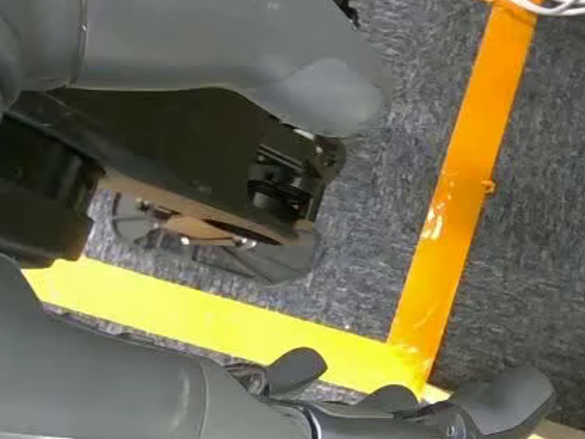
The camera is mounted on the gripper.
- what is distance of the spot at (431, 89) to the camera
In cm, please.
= 87.2
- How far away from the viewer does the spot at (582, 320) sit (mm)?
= 779
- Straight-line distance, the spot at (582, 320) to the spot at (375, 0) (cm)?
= 56.2
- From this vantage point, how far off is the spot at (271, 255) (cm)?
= 82.0
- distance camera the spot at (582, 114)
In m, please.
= 0.839
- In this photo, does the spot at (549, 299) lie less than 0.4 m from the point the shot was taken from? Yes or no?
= No
